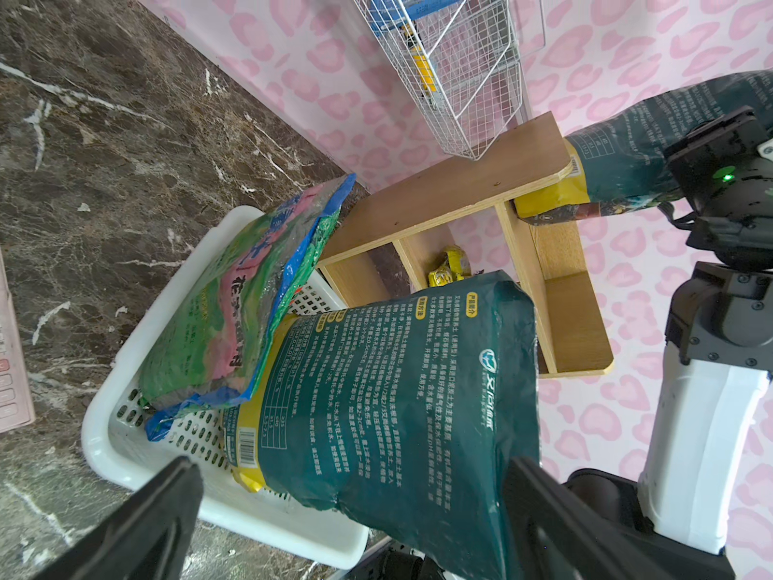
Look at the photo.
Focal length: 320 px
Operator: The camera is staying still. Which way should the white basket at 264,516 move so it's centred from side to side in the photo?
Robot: right
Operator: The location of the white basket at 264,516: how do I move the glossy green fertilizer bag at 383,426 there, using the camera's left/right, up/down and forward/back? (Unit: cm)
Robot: left by 10.5 cm; down by 11.4 cm; forward by 8.4 cm
